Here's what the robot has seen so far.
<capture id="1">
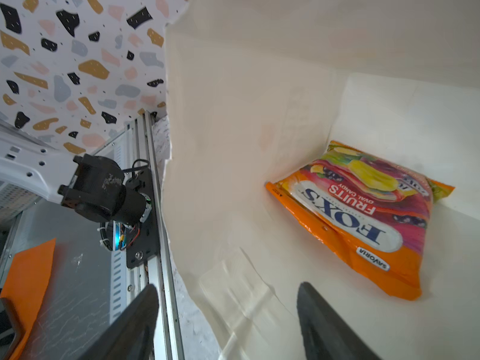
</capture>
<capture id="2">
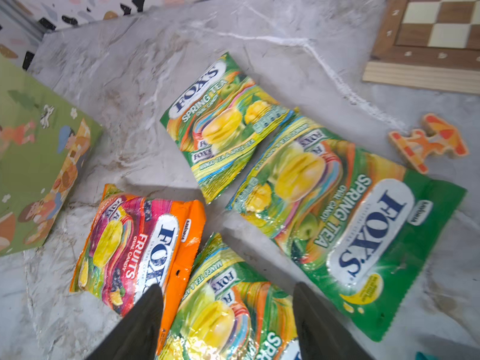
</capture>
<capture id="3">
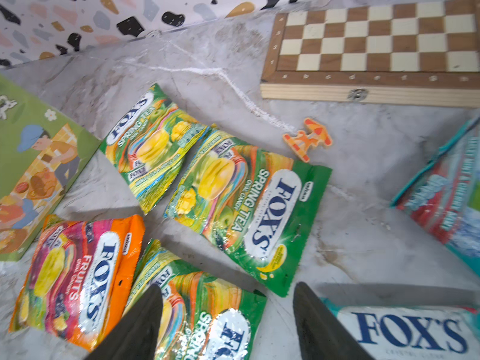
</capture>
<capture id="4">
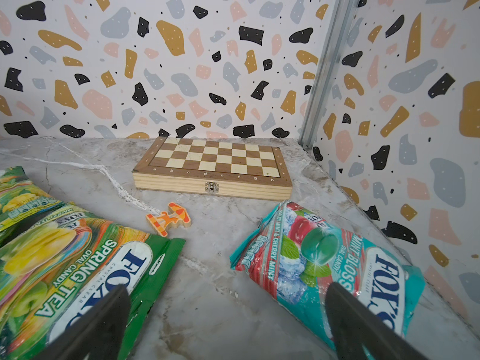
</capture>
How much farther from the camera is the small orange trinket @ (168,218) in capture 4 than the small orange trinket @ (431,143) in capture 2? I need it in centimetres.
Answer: 5.8 centimetres.
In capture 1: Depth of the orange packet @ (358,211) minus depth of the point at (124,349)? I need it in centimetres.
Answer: 15.2 centimetres.
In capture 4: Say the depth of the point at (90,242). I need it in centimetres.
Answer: 18.9 centimetres.
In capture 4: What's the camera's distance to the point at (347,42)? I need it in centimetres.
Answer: 42.5 centimetres.
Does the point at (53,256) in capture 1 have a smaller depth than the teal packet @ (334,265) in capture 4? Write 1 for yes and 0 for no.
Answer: 0
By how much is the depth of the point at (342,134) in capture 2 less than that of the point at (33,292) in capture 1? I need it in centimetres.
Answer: 20.2 centimetres.
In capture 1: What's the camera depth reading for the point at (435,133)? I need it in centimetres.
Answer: 22.1 centimetres.
